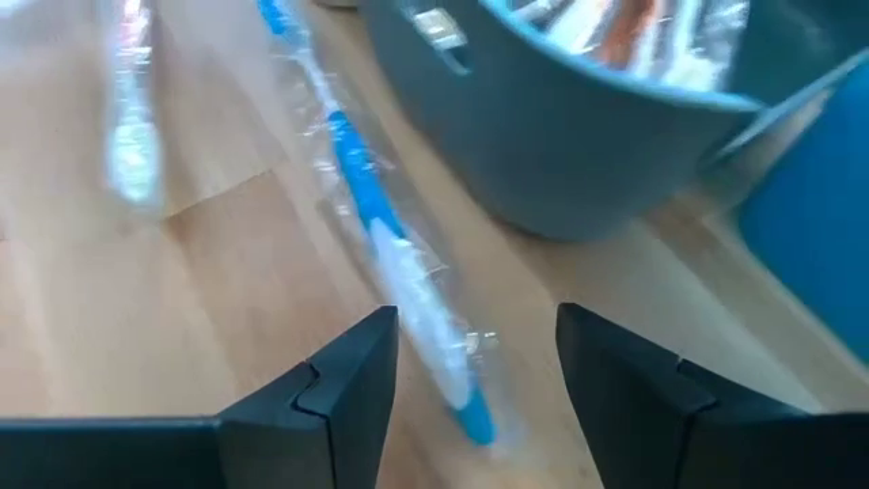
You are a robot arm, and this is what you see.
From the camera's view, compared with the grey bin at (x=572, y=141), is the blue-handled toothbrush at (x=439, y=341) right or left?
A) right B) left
B) left

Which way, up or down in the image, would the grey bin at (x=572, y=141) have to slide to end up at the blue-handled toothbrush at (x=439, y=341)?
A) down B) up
A) down

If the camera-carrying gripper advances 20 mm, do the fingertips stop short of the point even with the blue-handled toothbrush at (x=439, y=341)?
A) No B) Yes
A) No

